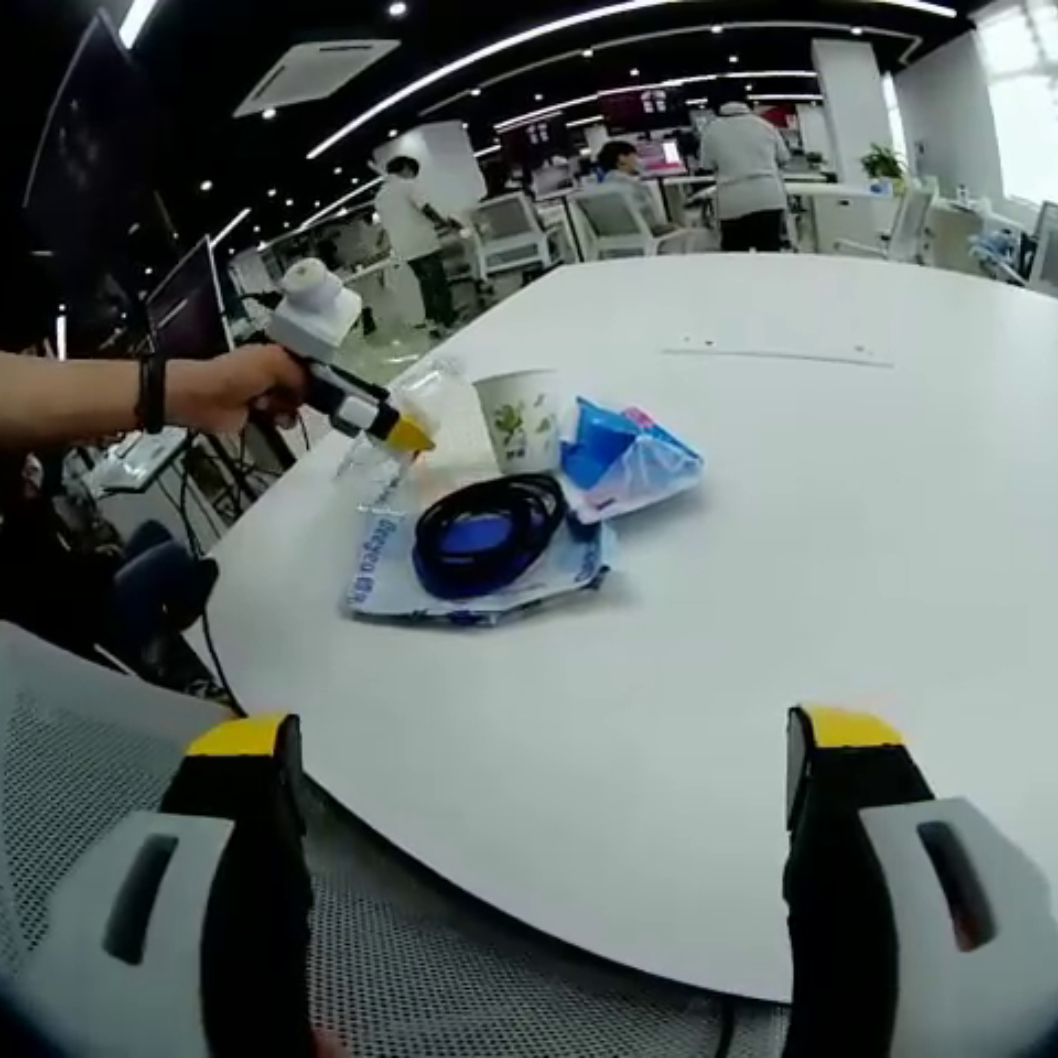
Input: If the paper cup is dragged toward the thin white strip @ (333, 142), which side of the paper cup leads, left or right?
Output: left
Input: If you guide a person sharing the camera's view toward the thin white strip by clock directions, with 12 straight ahead, is it closer to 9 o'clock or 3 o'clock?
Output: 9 o'clock
Input: Using screen coordinates where y increases downward, is the dy needed to move a cursor from the paper cup to the thin white strip positive or negative?
Output: negative
Input: If a fog effect that thickens with distance were added to this image, which of the paper cup or the thin white strip would look more washed out?
Output: the thin white strip
Input: In a Cartesian frame with y pointing up over the image, would subtracting the y of the paper cup from the y of the thin white strip give a positive or negative number?
Output: positive
